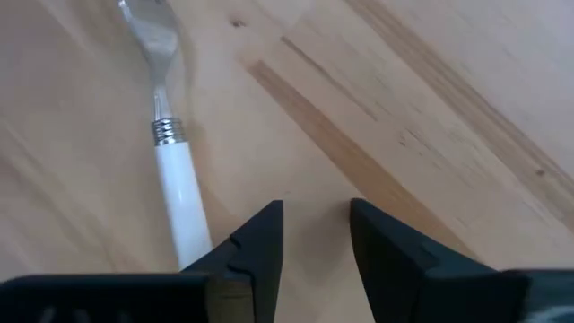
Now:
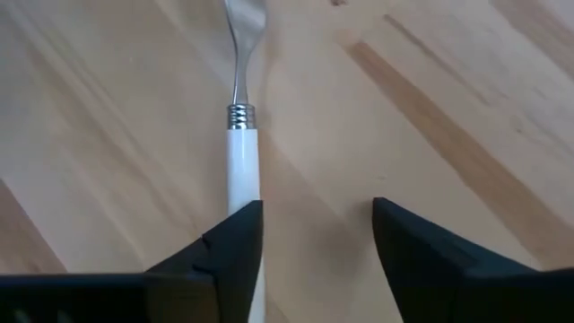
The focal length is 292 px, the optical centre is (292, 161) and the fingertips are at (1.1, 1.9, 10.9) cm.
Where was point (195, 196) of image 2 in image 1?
[114, 225]
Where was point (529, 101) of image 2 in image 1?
[408, 116]
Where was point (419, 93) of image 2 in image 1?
[316, 111]
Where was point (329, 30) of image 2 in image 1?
[232, 49]
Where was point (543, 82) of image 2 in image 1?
[418, 99]
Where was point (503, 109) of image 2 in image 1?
[388, 123]
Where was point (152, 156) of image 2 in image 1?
[64, 183]
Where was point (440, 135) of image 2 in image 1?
[337, 149]
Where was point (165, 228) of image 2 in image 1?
[79, 258]
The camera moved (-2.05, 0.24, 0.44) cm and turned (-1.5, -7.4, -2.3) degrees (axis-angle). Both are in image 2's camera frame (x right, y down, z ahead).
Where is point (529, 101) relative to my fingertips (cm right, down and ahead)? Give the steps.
Match in image 1: (408, 116)
Lens distortion: small
Corrected for the turn = (408, 116) rotated by (1.5, 7.4, 2.3) degrees = (457, 111)
Shift in x = 457 - 529 = -72 px
Pixels from centre = 457 - 292 = 165 px
Depth = (focal length * move right - pixels from centre * move ahead) / shift = (292 * (-2.05) - 165 * 0.44) / (-72) = (-598.6 - 72.6) / (-72) = -671.2 / (-72) = 9.3 cm
Right of the camera = (x - centre x) * depth / focal length = (529 - 292) * 9.3 / 292 = 7.5 cm
Down from the camera = (y - centre y) * depth / focal length = (101 - 161) * 9.3 / 292 = -1.9 cm
From the fingertips = (right, down, depth) - fingertips = (7.5, -1.9, 9.3) - (1.1, 1.9, 10.9) = (6.4, -3.8, -1.6) cm
Would closing now pinch that exact spot? no
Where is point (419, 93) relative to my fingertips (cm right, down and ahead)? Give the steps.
Match in image 1: (316, 111)
Lens distortion: small
Corrected for the turn = (316, 111) rotated by (1.5, 7.4, 2.3) degrees = (357, 104)
Shift in x = 357 - 419 = -62 px
Pixels from centre = 357 - 292 = 65 px
Depth = (focal length * move right - pixels from centre * move ahead) / shift = (292 * (-2.05) - 65 * 0.44) / (-62) = (-598.6 - 28.6) / (-62) = -627.2 / (-62) = 10.1 cm
Right of the camera = (x - centre x) * depth / focal length = (419 - 292) * 10.1 / 292 = 4.4 cm
Down from the camera = (y - centre y) * depth / focal length = (93 - 161) * 10.1 / 292 = -2.4 cm
From the fingertips = (right, down, depth) - fingertips = (4.4, -2.4, 10.1) - (1.1, 1.9, 10.9) = (3.3, -4.3, -0.8) cm
Would closing now pinch that exact spot? no
